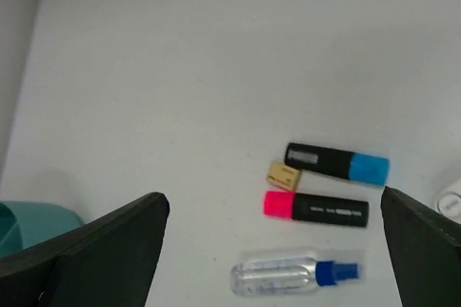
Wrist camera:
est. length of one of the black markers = 105 mm
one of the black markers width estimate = 25 mm
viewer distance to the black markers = 356 mm
